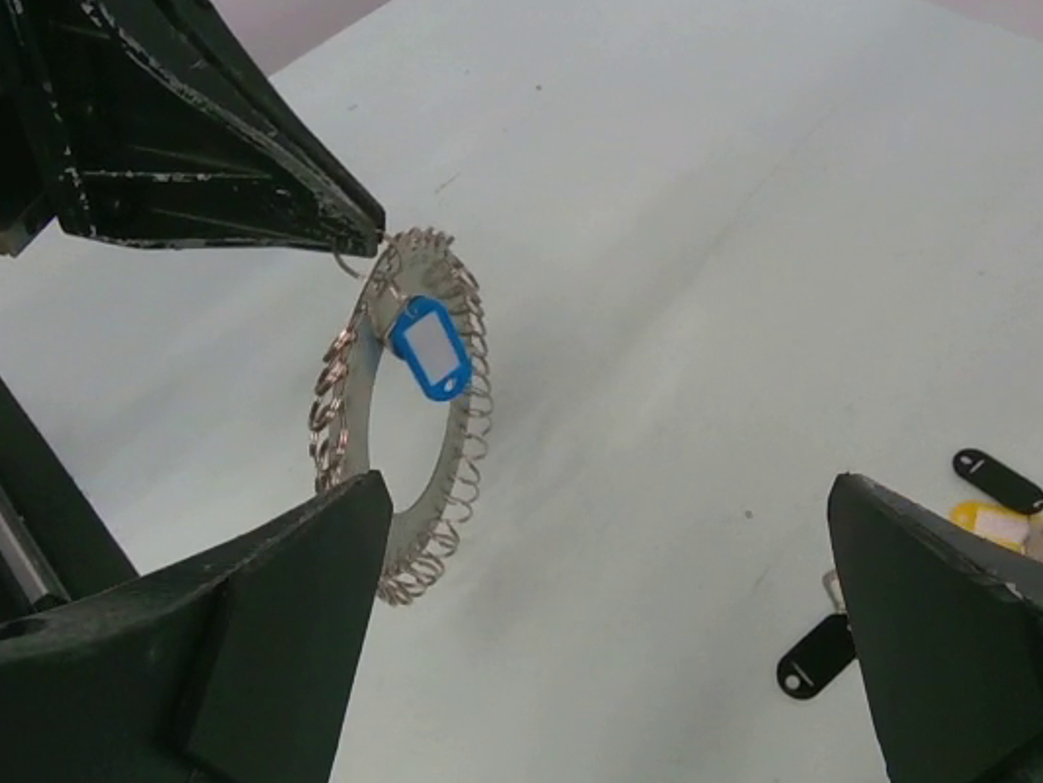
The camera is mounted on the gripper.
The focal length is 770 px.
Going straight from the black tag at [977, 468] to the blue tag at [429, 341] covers 285 mm.
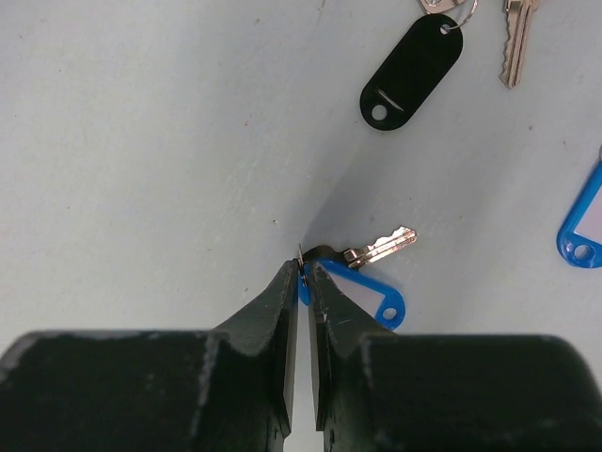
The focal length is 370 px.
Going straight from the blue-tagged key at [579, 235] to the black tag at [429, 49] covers 95 mm.
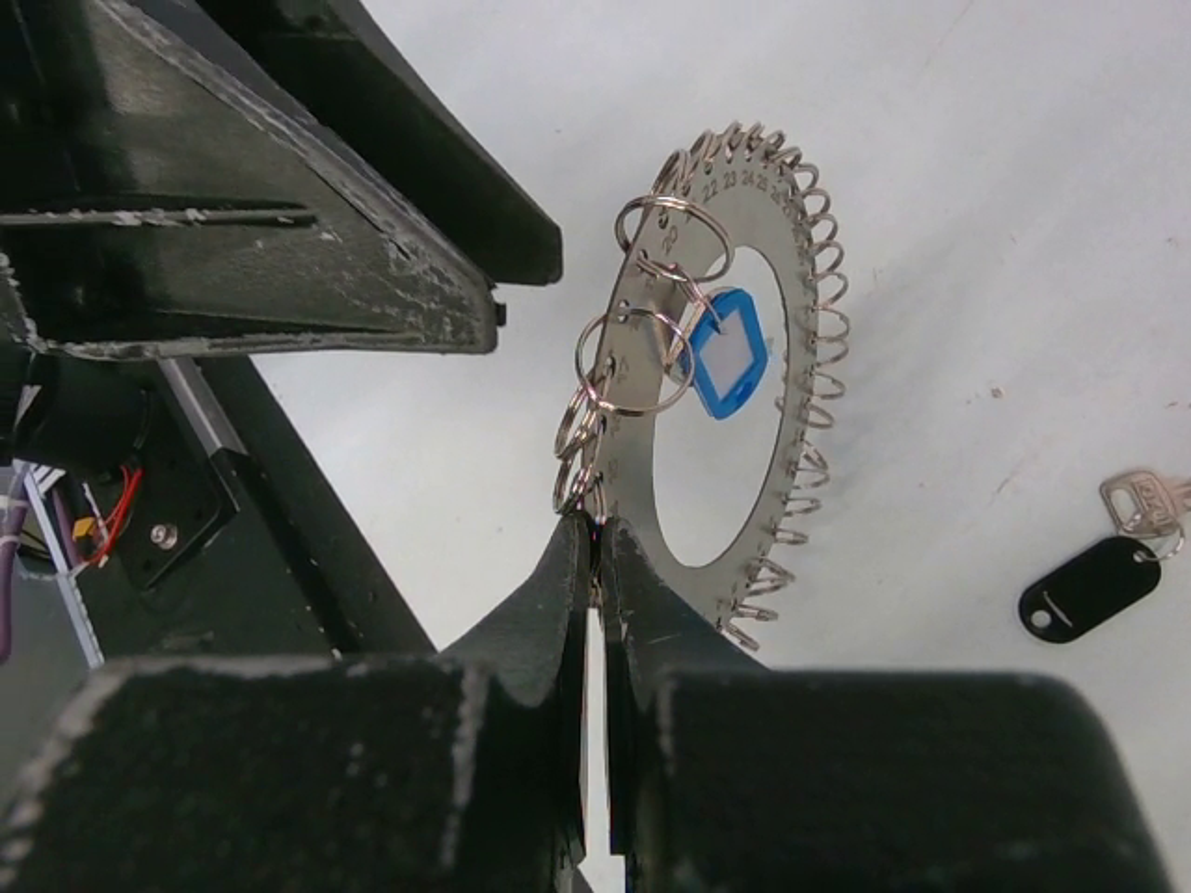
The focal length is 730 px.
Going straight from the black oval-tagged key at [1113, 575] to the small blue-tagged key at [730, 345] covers 178 mm.
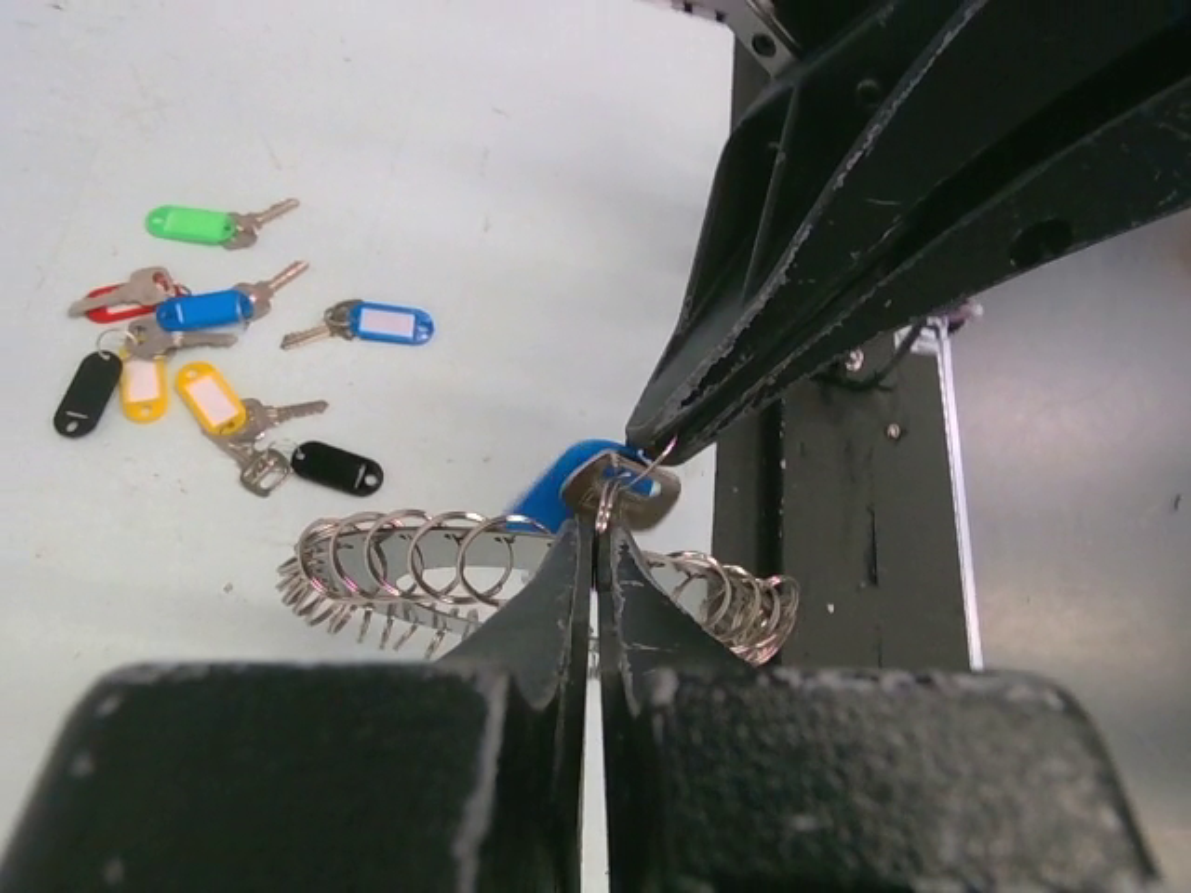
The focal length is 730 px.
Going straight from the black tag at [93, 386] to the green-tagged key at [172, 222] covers 113 mm.
